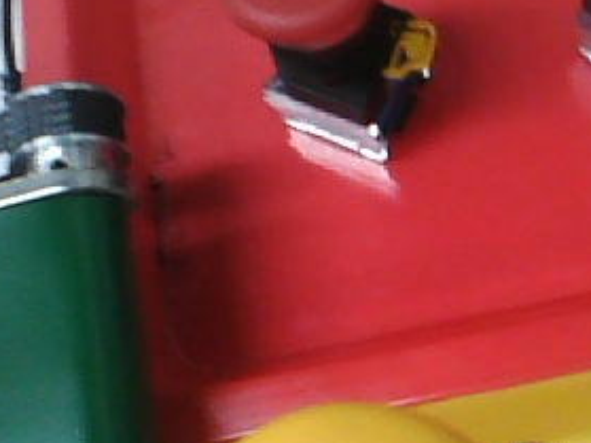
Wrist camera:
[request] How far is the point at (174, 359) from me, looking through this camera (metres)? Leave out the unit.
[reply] 0.266
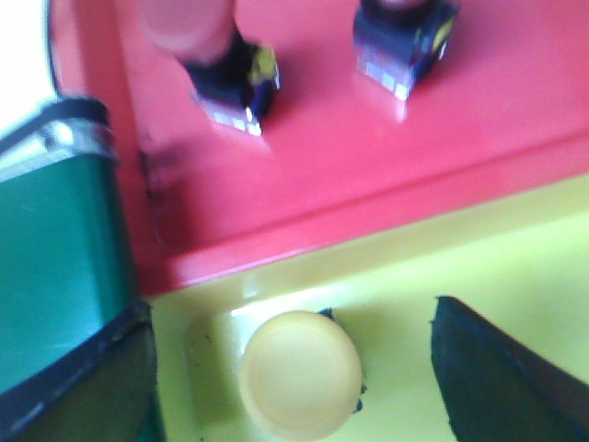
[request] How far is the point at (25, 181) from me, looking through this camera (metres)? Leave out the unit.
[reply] 0.176
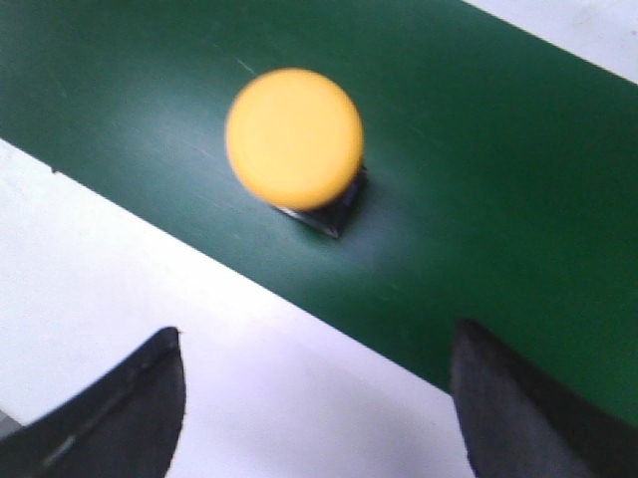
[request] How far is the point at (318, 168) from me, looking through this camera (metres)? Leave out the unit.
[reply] 0.112
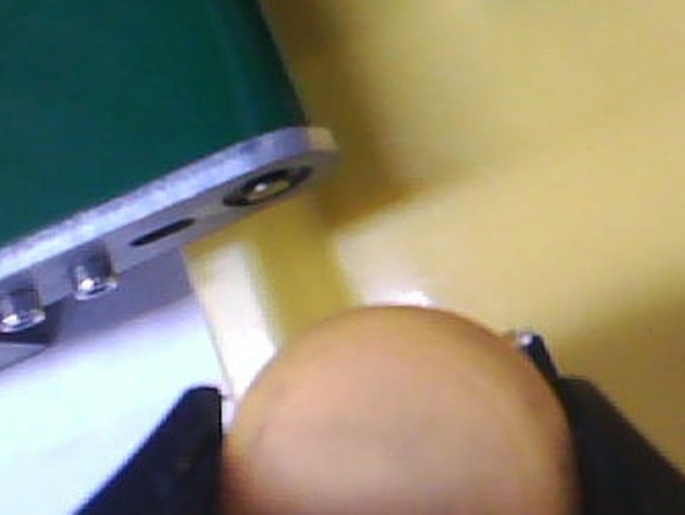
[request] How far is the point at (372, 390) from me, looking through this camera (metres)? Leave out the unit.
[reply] 0.101
